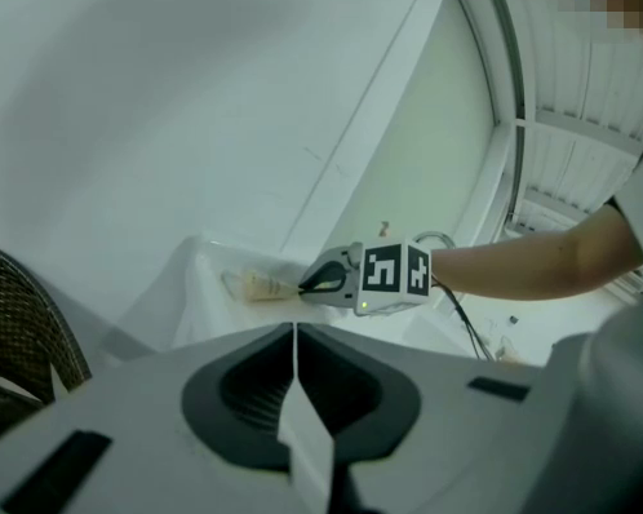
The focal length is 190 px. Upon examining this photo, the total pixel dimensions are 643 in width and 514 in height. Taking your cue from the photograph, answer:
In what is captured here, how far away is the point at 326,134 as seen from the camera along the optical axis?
0.30 m

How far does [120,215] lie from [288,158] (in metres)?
0.26

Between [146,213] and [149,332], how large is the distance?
0.786 feet

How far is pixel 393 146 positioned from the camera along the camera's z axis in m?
0.60

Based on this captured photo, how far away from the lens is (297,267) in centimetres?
36.5

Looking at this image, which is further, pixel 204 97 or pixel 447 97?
pixel 447 97

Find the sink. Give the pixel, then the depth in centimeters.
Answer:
(207, 273), 22.9 centimeters

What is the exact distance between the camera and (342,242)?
0.68m

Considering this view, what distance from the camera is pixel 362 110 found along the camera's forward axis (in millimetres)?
309

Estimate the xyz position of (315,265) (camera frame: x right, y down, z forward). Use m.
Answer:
(-0.010, 0.015, 0.334)

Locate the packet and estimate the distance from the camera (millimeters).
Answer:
(260, 283), 280 millimeters

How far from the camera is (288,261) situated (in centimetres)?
35.4

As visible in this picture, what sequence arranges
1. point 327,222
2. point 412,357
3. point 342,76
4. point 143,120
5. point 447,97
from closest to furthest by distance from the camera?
point 412,357, point 143,120, point 342,76, point 327,222, point 447,97

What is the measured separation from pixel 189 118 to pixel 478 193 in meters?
2.06

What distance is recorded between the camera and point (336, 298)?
300 mm

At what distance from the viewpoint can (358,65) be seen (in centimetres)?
25.5

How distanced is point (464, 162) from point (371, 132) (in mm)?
1180

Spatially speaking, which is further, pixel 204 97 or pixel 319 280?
pixel 319 280

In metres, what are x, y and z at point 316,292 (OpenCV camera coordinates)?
(-0.007, 0.058, 0.318)
